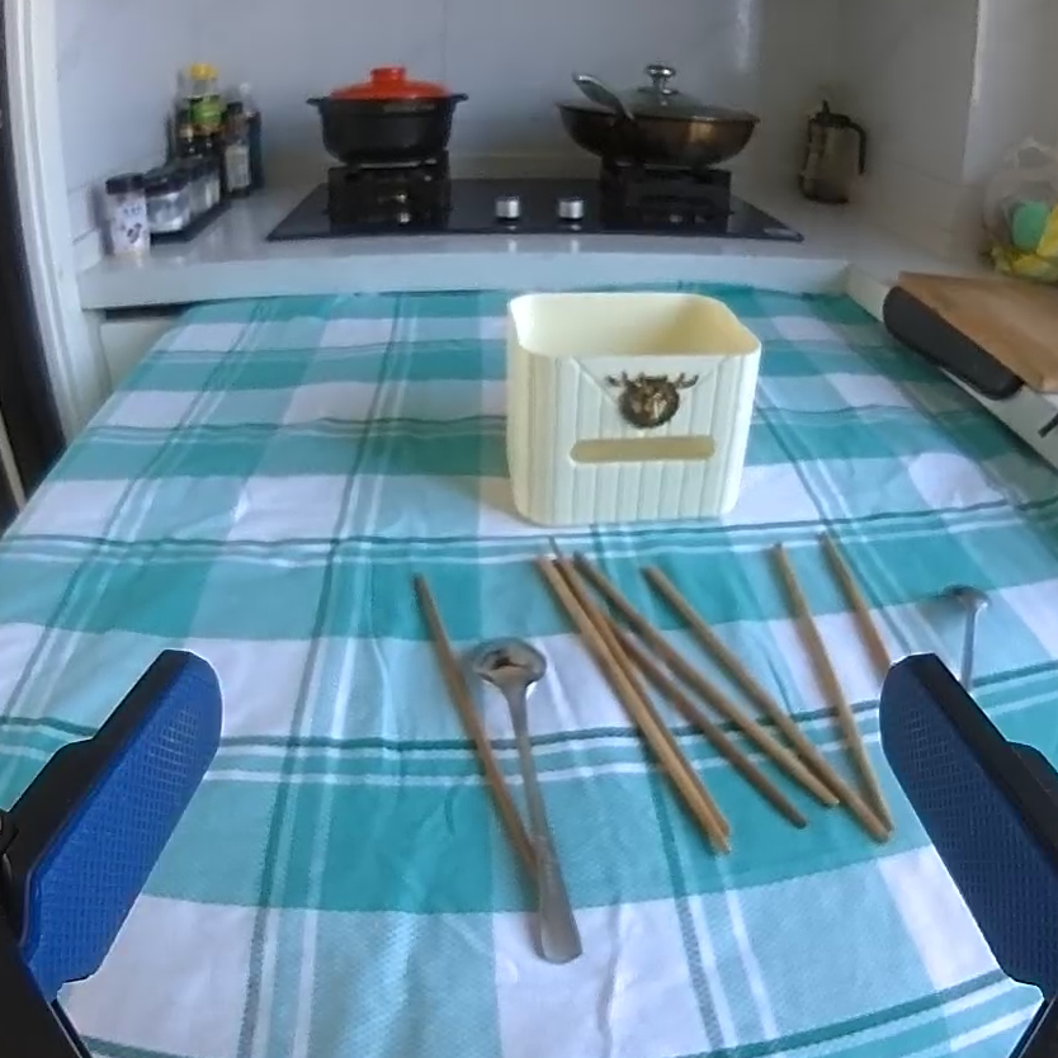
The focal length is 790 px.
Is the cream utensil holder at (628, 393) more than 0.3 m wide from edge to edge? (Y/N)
N
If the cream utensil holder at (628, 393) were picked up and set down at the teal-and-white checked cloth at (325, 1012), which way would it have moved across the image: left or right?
Left
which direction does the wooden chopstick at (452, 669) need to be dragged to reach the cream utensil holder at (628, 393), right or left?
Right
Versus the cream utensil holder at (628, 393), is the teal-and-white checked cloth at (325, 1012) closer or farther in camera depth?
Closer
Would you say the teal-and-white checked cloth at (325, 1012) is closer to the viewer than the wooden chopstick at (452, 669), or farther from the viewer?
Closer
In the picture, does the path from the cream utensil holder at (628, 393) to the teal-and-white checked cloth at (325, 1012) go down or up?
Down
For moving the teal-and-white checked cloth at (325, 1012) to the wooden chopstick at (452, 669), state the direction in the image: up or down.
Up
